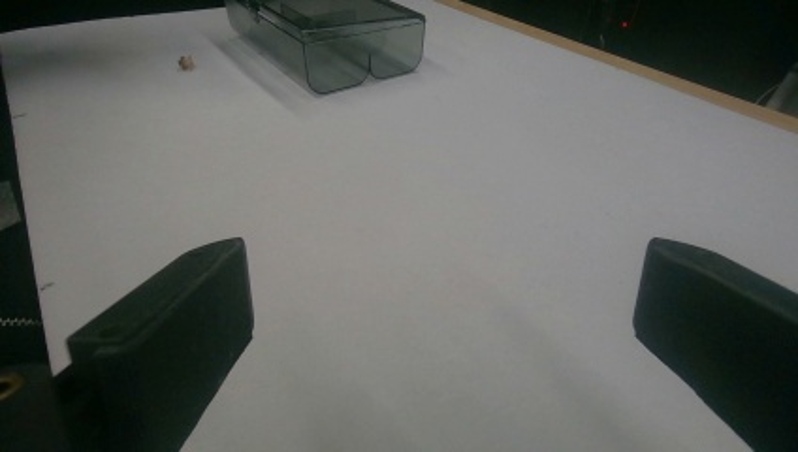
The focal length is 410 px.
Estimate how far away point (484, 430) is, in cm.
14.9
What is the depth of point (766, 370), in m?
0.06
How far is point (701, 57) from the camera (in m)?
1.55
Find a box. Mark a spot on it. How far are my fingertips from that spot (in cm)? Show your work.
Where the fingertips would meet: at (431, 249), depth ≈ 11.2 cm
Box: at (330, 32), depth ≈ 31.3 cm
Ahead = object depth − fingertip depth = 31.3 − 11.2 = 20.1 cm
Right of the fingertips ≈ -6.1 cm
Down from the fingertips ≈ -15.4 cm
Distance = √(ahead² + right² + down²) = √(20.1² + (-6.1)² + (-15.4)²) = 26.0 cm
